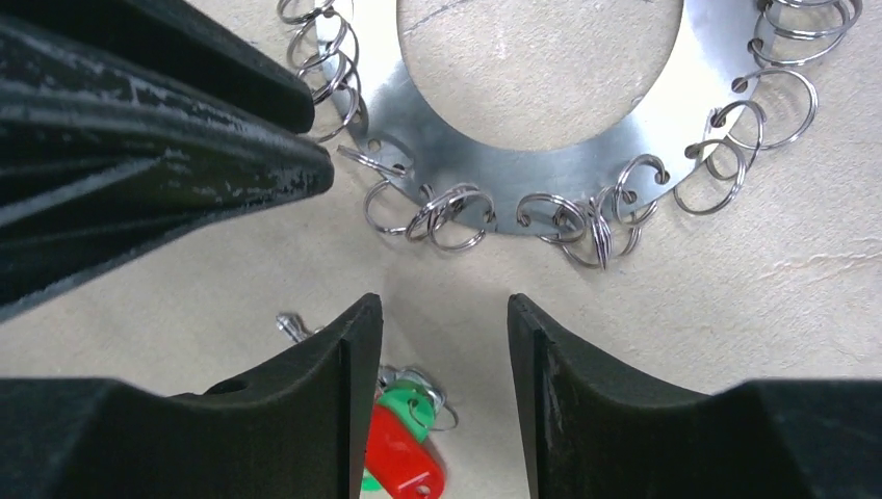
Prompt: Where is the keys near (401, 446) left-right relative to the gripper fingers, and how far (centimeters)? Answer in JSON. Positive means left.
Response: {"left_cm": 1.5}

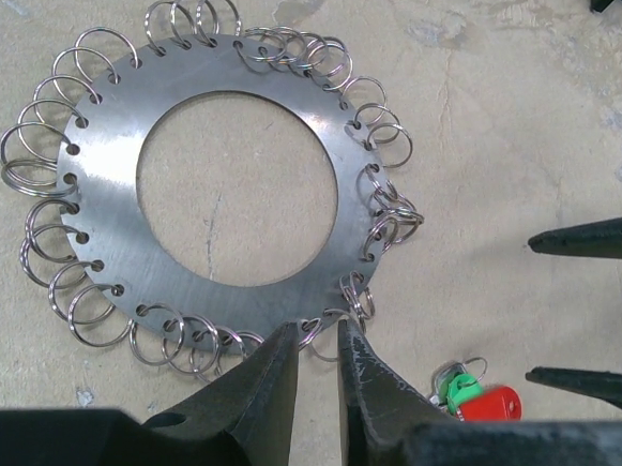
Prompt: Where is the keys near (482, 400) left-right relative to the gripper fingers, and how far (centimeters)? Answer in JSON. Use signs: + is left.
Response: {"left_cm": -7.5}

